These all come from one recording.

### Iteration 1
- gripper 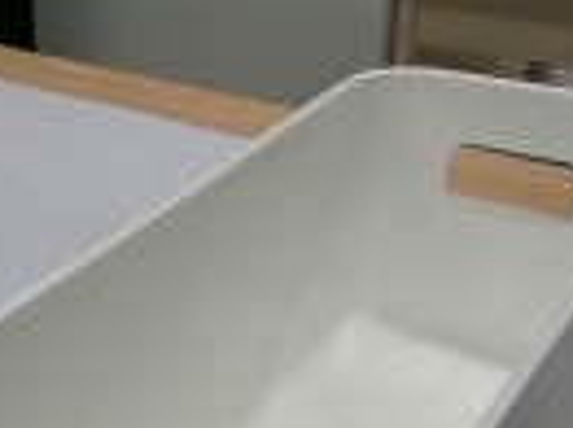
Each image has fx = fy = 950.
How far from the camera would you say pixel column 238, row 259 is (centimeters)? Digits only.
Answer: 27.1
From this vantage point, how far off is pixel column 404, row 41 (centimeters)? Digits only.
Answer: 159.2
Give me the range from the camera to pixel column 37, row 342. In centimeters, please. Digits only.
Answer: 19.9
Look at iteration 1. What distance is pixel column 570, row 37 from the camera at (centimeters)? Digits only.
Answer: 149.6

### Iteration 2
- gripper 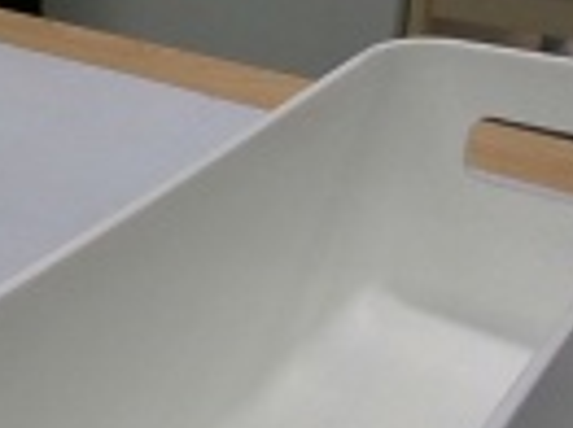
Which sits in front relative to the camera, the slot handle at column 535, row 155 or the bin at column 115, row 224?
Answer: bin
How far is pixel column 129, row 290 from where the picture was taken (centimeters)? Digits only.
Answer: 22.2
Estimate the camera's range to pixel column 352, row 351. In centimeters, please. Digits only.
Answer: 32.6
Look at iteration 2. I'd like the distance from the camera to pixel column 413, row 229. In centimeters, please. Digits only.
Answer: 33.9

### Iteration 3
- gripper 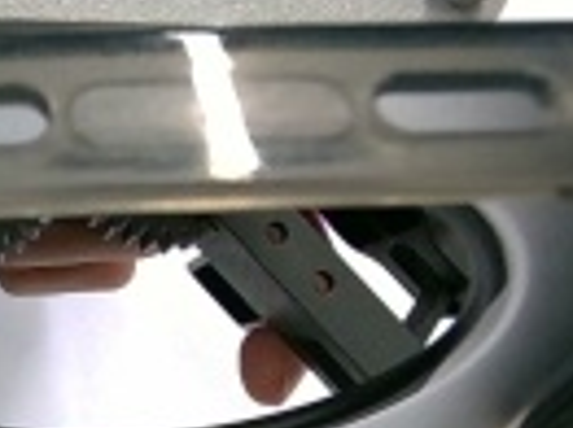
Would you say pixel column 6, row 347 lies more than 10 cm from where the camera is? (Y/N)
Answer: Y
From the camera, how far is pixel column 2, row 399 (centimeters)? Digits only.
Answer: 28.2
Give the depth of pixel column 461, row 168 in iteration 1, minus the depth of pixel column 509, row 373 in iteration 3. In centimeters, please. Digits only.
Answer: 44.1
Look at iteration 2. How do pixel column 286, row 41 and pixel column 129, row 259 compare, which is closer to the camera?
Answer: pixel column 129, row 259
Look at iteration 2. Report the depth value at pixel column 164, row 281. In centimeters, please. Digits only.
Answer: 23.5
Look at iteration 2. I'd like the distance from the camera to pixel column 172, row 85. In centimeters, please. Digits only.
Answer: 54.4
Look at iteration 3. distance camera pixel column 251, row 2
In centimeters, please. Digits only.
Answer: 9.2
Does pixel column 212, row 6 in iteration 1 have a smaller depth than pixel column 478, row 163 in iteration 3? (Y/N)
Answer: N
